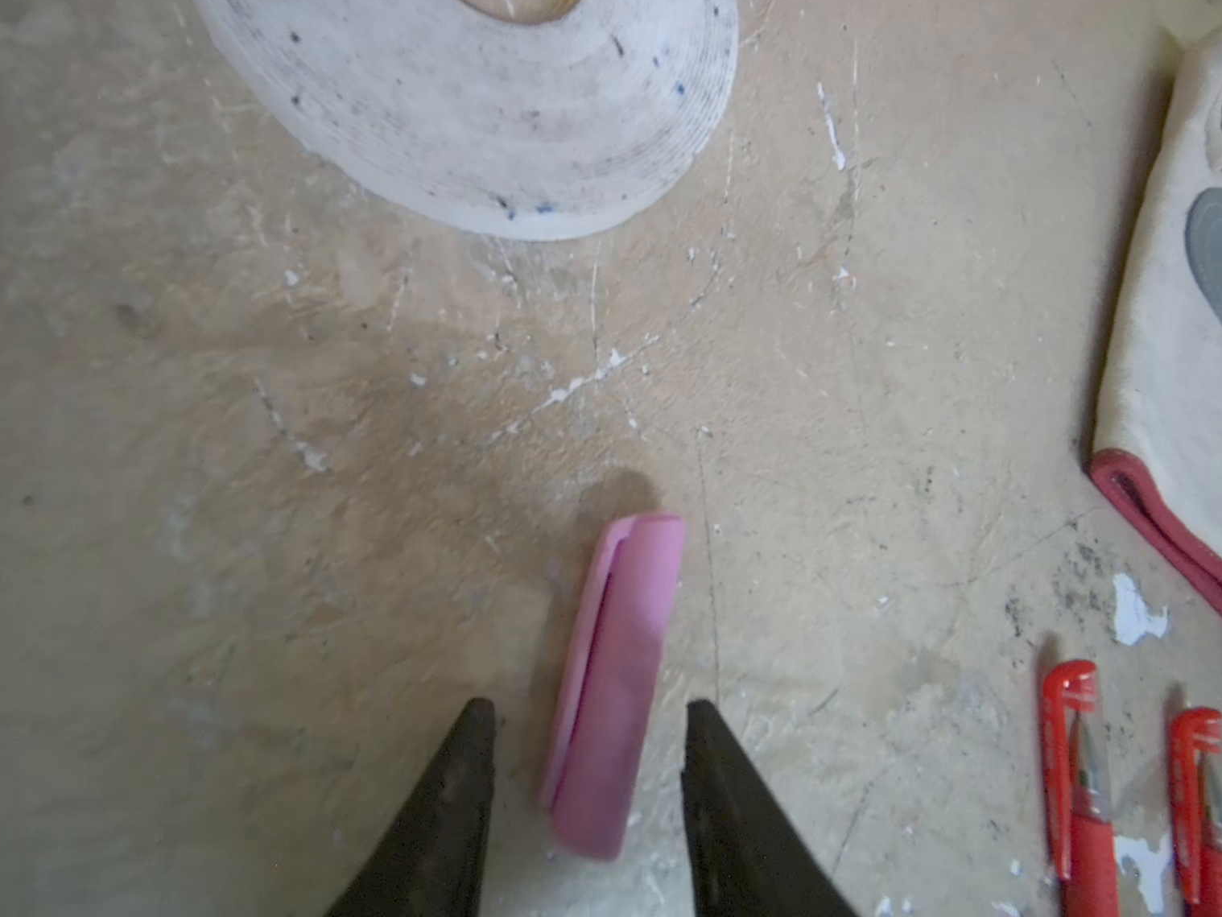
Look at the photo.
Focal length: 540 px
The pink cap seen at [615, 686] sits four inches from the camera.
From the viewpoint of this photo, the bench seen at [154, 452] is three inches away.
The tape roll seen at [489, 102] appears at a camera distance of four inches.
